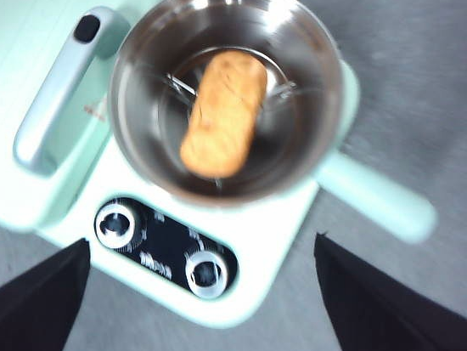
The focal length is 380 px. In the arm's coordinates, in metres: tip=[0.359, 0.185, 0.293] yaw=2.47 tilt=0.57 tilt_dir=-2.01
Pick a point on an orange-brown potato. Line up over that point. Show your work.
Orange-brown potato: pixel (225, 113)
Where the gripper would land: (236, 237)
Gap right in the picture ≈ -0.002 m
Gap up in the picture ≈ 0.081 m
Picture right, in the arm's axes = (cos(yaw), sin(yaw)) = (cos(2.47), sin(2.47)) = (-0.783, 0.622)
Picture up, in the arm's axes = (-sin(yaw), cos(yaw)) = (-0.622, -0.783)
Move = gap right · picture right + gap up · picture up = -0.002 · (-0.783, 0.622) + 0.081 · (-0.622, -0.783) = (-0.049, -0.065) m
New position = tip + move = (0.359, 0.185) + (-0.049, -0.065) = (0.310, 0.120) m
Distance to move = √((-0.049)² + (-0.065)²) = 0.081 m
Lined up to begin with (within 0.02 m)? 0.081 ≥ 0.02, so no
